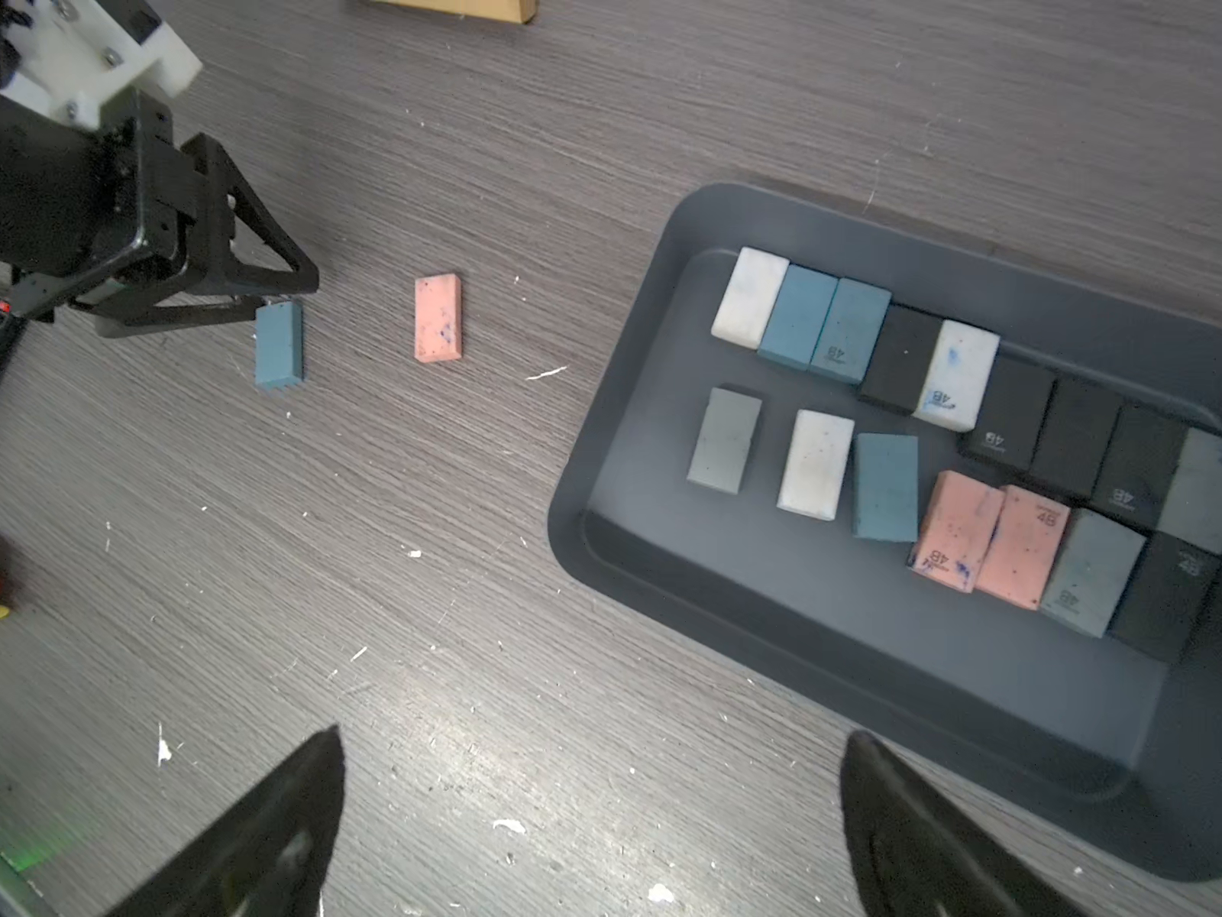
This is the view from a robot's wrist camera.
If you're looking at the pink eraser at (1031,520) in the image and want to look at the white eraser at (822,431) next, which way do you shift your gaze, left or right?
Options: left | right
left
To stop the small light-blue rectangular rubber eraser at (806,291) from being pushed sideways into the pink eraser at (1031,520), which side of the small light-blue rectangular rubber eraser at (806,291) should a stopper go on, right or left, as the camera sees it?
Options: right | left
right
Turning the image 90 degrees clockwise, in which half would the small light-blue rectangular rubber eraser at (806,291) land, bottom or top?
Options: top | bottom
bottom
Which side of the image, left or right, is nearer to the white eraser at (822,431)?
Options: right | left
right
